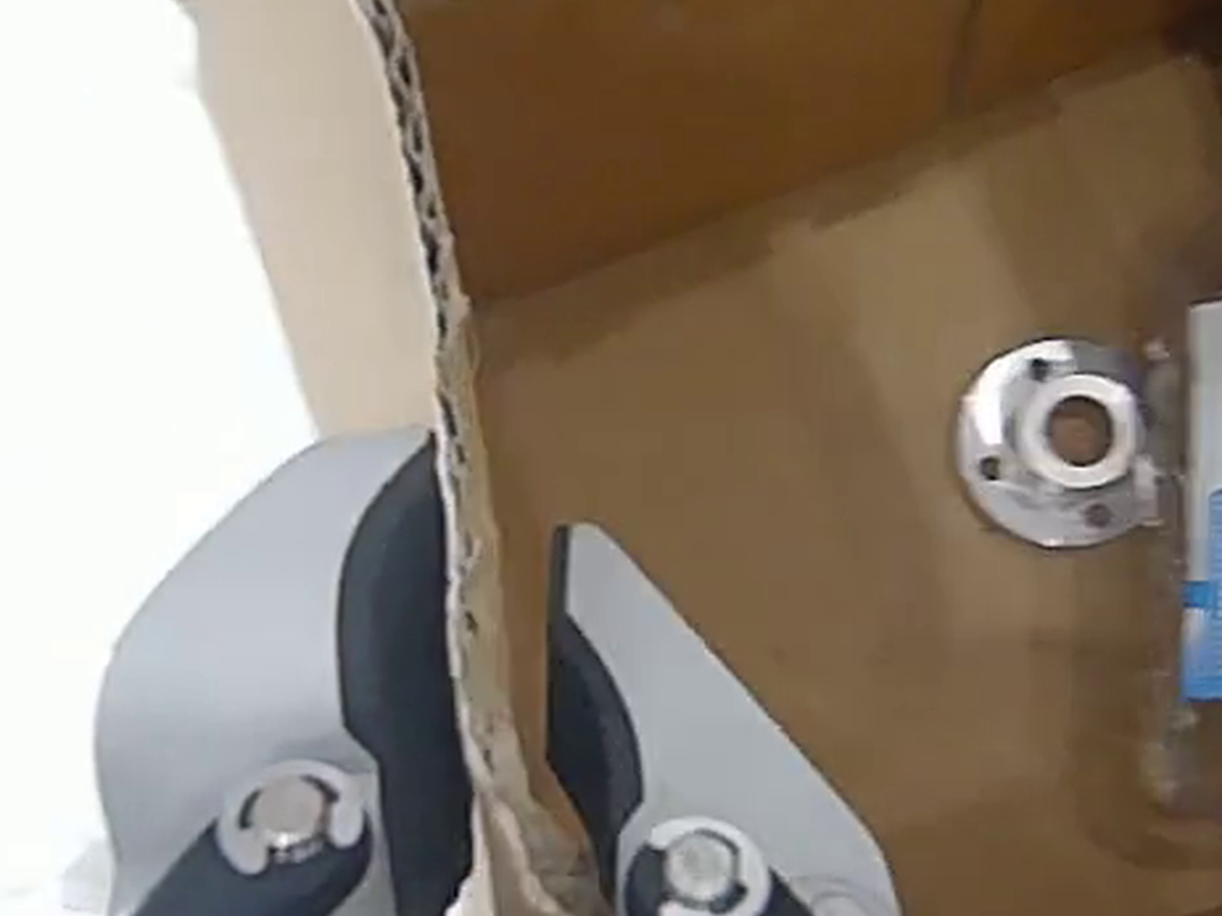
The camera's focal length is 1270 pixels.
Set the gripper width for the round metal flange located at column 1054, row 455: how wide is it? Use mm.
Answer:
My estimate is 46 millimeters.
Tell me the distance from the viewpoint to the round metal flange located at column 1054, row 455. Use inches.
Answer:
12.9 inches, roughly.
